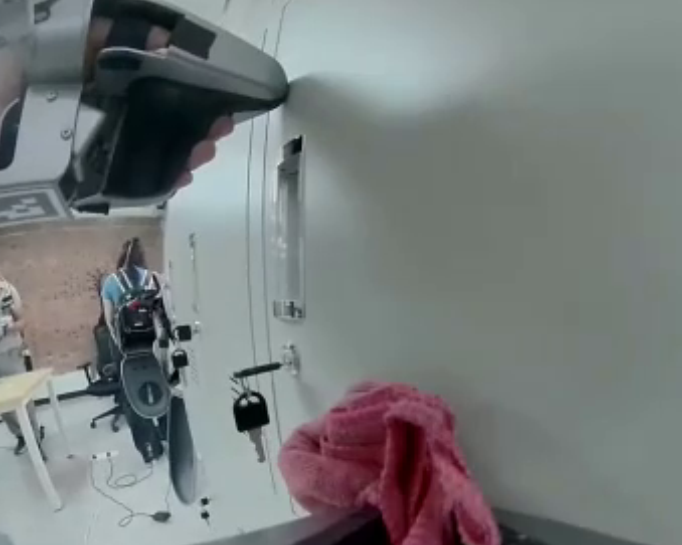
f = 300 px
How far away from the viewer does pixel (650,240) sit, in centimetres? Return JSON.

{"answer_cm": 4.9}

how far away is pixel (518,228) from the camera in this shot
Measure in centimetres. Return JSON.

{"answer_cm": 7.8}

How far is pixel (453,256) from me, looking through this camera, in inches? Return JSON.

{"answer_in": 3.8}

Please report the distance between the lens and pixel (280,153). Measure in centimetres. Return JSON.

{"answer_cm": 20.4}

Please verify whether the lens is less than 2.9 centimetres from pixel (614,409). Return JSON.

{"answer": false}

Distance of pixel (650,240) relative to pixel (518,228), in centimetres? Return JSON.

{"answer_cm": 3.6}

